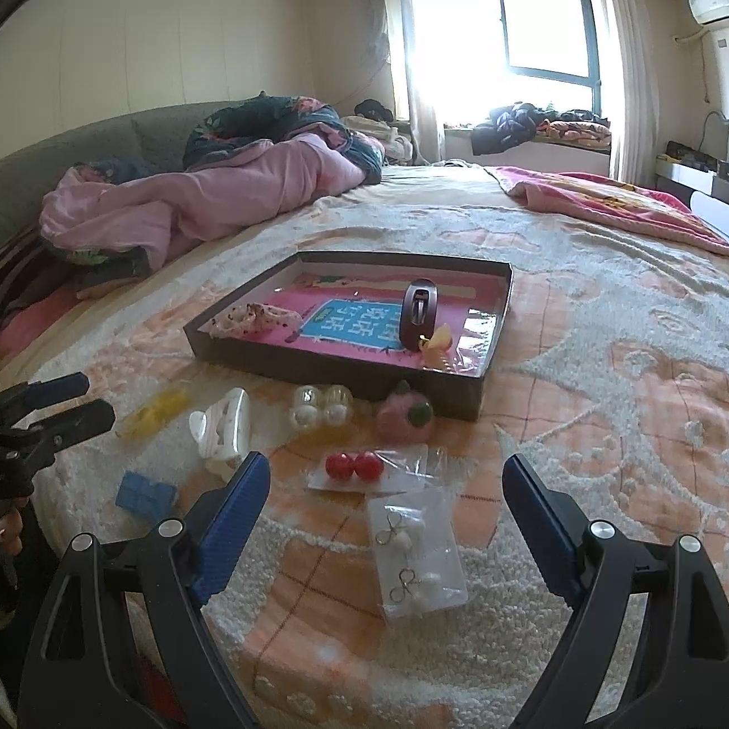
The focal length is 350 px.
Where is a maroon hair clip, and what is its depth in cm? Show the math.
Position in the image: (419, 312)
Edges: (400, 313), (435, 317)
Size in pixels = sqrt((435 - 400)^2 + (317 - 313)^2) = 35 px
Physical size: about 3.3 cm
Distance = focal length * physical size / size in pixels = 350 * 3.3 / 35 = 33.0 cm
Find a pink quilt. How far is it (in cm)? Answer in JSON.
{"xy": [210, 197], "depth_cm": 69.2}
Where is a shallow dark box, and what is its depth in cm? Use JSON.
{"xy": [333, 376], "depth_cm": 26.0}
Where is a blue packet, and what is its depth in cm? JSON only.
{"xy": [146, 497], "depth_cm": 17.5}
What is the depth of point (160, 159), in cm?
104.3
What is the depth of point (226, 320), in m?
0.305
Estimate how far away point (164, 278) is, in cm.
58.7
